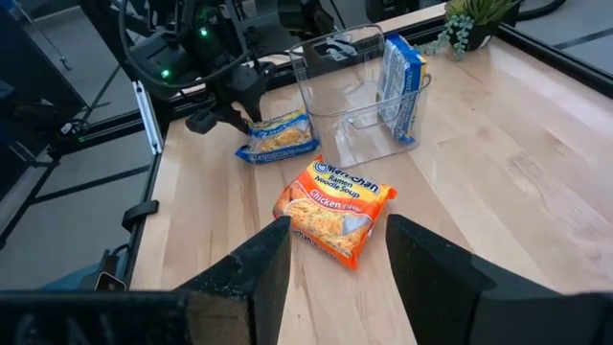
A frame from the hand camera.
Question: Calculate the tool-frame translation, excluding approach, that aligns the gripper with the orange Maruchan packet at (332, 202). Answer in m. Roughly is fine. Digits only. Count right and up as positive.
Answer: [0.02, -0.11]

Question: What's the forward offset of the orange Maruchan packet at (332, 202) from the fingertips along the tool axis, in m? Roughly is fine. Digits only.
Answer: 0.25

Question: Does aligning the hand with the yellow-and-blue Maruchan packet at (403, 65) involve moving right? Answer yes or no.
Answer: yes

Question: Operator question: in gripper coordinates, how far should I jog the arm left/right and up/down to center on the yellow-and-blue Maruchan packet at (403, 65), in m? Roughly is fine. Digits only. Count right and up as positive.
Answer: [0.12, 0.05]

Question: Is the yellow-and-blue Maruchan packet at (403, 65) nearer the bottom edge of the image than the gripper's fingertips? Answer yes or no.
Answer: no

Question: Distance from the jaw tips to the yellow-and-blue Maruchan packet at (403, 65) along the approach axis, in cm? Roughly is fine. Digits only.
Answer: 34

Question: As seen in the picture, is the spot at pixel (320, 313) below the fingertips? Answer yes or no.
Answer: yes

